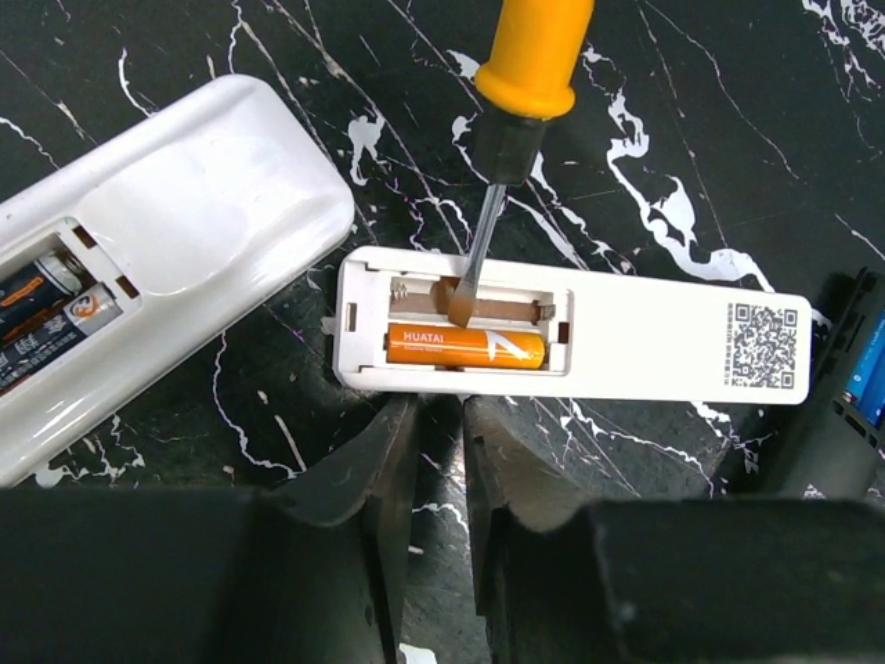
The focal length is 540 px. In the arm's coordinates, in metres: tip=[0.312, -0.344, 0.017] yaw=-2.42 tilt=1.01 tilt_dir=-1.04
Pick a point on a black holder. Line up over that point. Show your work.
Black holder: at (844, 415)
Where the gripper would land: (431, 406)
Gap right in the picture: about 0.145 m
Gap up in the picture: about -0.001 m
Picture right, in the arm's axes = (cos(yaw), sin(yaw)) = (cos(-2.42), sin(-2.42)) = (-0.751, -0.661)
Picture up, in the arm's axes = (-sin(yaw), cos(yaw)) = (0.661, -0.751)
Move = gap right * picture right + gap up * picture up = 0.145 * (-0.751, -0.661) + (-0.001) * (0.661, -0.751) = (-0.110, -0.095) m
New position = tip + move = (0.312, -0.344) + (-0.110, -0.095) = (0.202, -0.439) m
Length of the move = sqrt((-0.110)^2 + (-0.095)^2) = 0.145 m
Already lined up (within 0.02 m)? 0.145 >= 0.02, so no
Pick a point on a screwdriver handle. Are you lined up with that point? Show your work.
Screwdriver handle: at (533, 54)
Where the gripper would land: (431, 406)
Gap right in the picture: about -0.003 m
Gap up in the picture: about 0.063 m
Picture right, in the arm's axes = (cos(yaw), sin(yaw)) = (cos(-2.42), sin(-2.42)) = (-0.751, -0.661)
Picture up, in the arm's axes = (-sin(yaw), cos(yaw)) = (0.661, -0.751)
Move = gap right * picture right + gap up * picture up = -0.003 * (-0.751, -0.661) + 0.063 * (0.661, -0.751) = (0.044, -0.045) m
New position = tip + move = (0.312, -0.344) + (0.044, -0.045) = (0.356, -0.389) m
Length of the move = sqrt(0.044^2 + (-0.045)^2) = 0.063 m
Lined up (within 0.02 m)? 0.063 >= 0.02, so no
